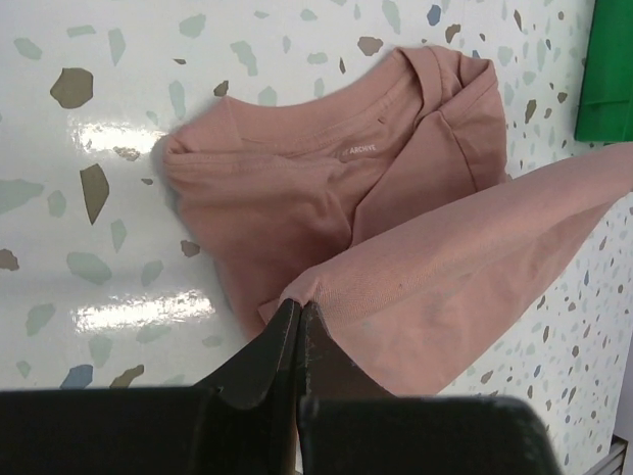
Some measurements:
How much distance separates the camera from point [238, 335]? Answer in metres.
0.236m

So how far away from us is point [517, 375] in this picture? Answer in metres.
0.435m

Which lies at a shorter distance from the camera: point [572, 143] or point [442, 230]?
point [442, 230]

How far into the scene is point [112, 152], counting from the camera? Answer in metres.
0.185m

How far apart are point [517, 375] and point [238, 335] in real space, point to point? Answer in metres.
0.349m

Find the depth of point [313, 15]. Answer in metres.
0.230m

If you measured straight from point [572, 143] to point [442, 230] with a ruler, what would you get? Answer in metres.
0.346m

